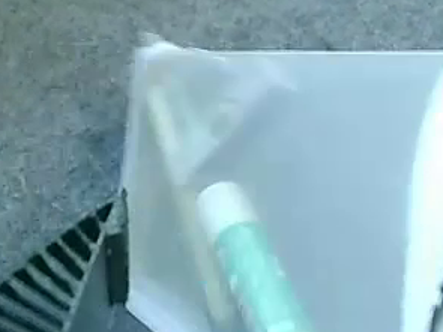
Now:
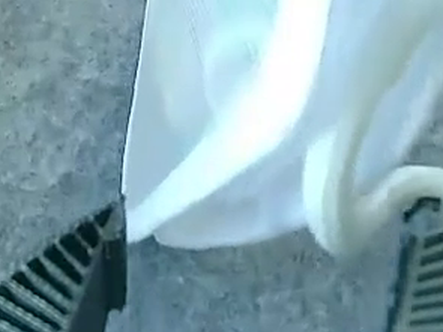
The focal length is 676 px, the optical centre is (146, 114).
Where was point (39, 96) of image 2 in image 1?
[89, 140]
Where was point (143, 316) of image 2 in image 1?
out of view
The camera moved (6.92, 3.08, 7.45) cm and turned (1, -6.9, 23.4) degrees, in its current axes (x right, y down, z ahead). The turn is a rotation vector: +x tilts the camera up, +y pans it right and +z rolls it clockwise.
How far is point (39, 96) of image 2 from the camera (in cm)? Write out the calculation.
Same point in image 1: (89, 140)
Lens distortion: small
Without the rotation = (89, 140) rotated by (-1, 6.9, -23.4) degrees = (186, 156)
Disparity in x = 186 − 39 = 147 px
Pixels from centre = 186 − 146 = 40 px
Depth = (focal length × move right − pixels from centre × move ahead) / disparity = (676 × 6.92 − 40 × 7.45) / 147 = (4677.92 − 298) / 147 = 4379.92 / 147 = 29.8 cm
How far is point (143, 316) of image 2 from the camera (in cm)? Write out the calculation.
Same point in image 1: out of view, so can't triangulate
Estimated depth ≈ 25.0 cm
